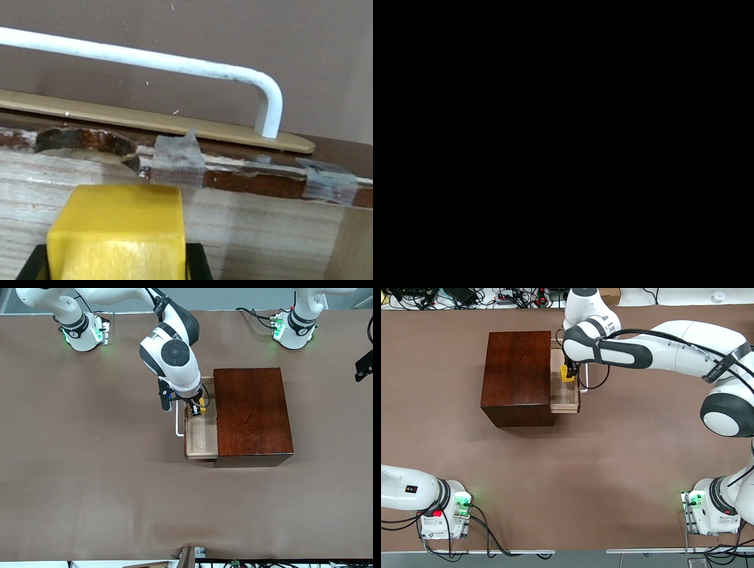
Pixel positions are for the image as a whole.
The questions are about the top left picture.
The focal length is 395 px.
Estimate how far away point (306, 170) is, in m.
0.15
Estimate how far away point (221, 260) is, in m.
0.23
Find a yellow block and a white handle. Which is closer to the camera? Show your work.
Yellow block: at (118, 270), depth ~ 13.8 cm
White handle: at (103, 56), depth ~ 17.3 cm
Comparison: 13.8 < 17.3
Closer: yellow block
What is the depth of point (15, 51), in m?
0.32
